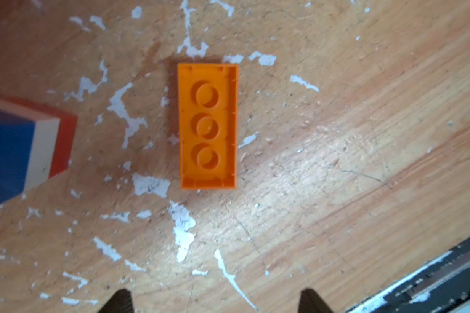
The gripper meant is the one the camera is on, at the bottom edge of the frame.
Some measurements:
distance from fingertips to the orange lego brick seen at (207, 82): 98 millimetres
